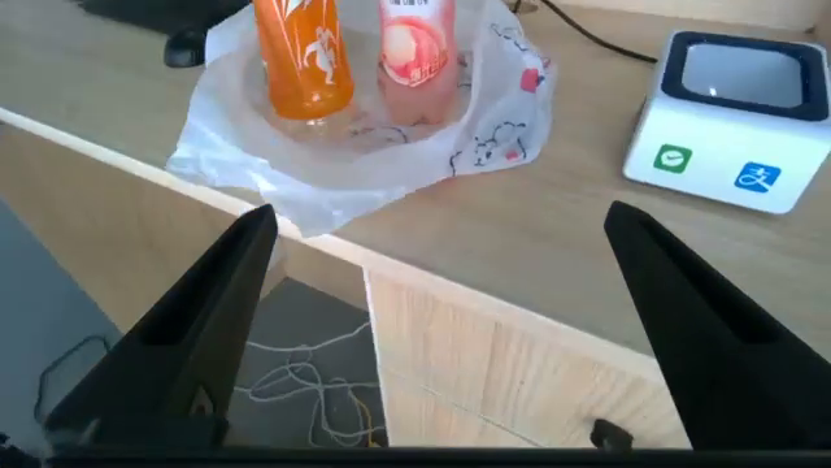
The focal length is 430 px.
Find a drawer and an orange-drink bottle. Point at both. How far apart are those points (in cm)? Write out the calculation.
Drawer: pixel (500, 369), depth ≈ 27.1 cm
Orange-drink bottle: pixel (299, 25), depth ≈ 28.0 cm
Difference across the image ≈ 25.6 cm
Depth difference = 28.0 − 27.1 = 0.9 cm
Straight-line distance = √(difference across the image² + depth difference²) = √(25.6² + 0.9²) = 25.6 cm
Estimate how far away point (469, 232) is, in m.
0.262
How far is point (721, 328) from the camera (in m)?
0.080
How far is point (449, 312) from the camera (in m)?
0.250
